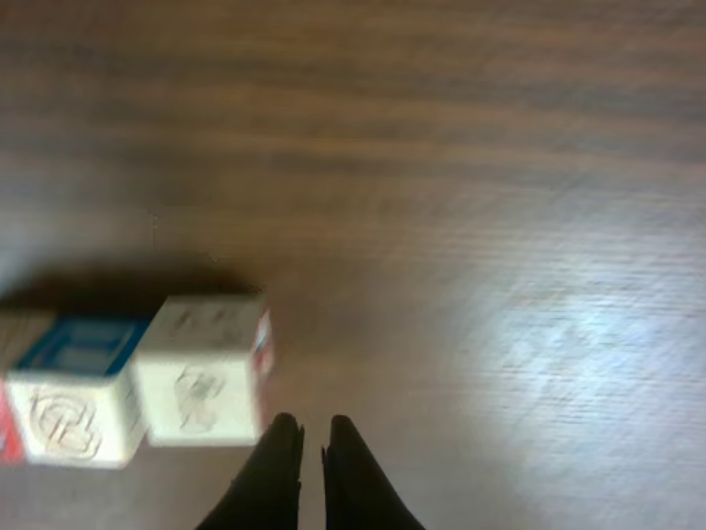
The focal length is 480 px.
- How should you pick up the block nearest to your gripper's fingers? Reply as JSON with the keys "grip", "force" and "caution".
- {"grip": "close the fingers on two opposite side faces", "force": "gentle but firm", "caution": "avoid knocking the neighbouring block"}
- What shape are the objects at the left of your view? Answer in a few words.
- Roughly cube-shaped
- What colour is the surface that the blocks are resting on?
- The surface is brown, with darker streaks.
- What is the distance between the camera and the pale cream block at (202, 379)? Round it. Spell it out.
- twelve centimetres
